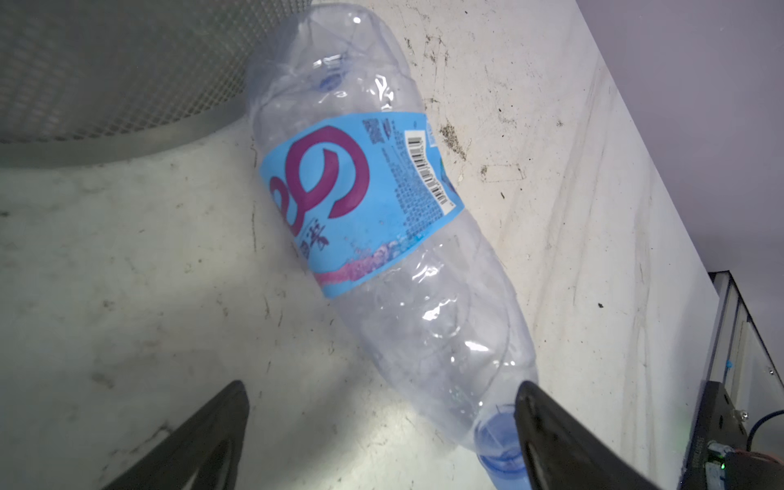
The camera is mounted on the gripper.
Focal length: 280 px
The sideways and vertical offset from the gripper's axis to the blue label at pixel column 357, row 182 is 0.3 inches to the left and 2.5 inches up.
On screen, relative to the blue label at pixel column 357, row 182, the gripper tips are lower.
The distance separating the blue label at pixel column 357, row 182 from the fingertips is 2.7 inches.
